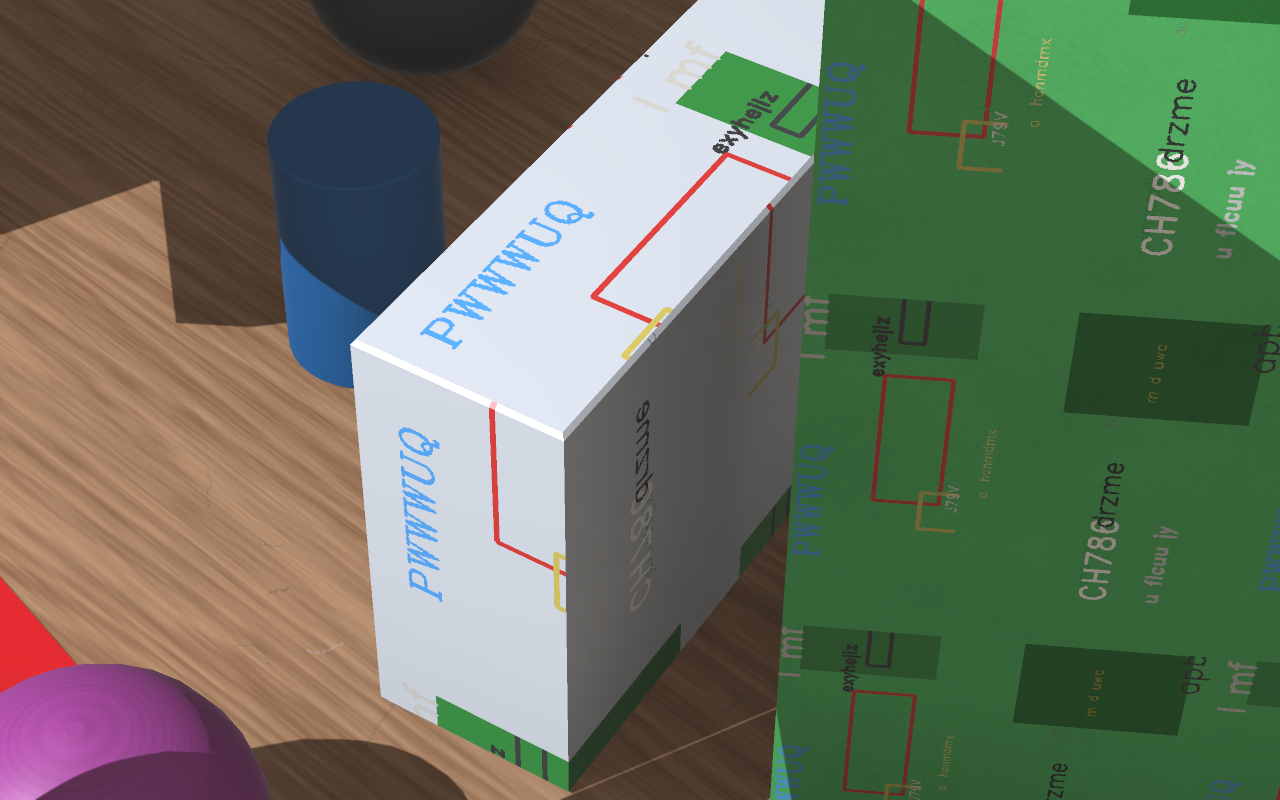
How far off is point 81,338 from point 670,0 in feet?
0.55

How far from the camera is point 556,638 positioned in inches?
18.35

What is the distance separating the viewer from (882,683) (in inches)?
18.09

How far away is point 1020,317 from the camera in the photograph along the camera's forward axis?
1.312ft

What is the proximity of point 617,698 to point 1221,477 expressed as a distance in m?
0.13

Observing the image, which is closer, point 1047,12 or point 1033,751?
point 1047,12

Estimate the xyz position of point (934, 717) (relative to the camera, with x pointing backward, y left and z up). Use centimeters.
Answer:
(-46.4, -4.9, -5.3)

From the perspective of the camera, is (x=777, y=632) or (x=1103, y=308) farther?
(x=777, y=632)

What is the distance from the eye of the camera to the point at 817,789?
0.48 m

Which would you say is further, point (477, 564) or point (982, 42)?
point (477, 564)

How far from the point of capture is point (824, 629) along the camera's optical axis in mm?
451

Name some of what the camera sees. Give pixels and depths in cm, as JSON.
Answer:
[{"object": "box", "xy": [596, 396], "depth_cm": 43.8}]

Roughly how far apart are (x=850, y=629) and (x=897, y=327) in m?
0.07

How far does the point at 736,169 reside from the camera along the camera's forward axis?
0.48 metres

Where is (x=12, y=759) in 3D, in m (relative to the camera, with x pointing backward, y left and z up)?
(-0.429, 0.096, -0.055)

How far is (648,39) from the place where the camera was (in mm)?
649

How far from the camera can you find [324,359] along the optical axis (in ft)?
1.85

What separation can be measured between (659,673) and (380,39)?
0.17 m
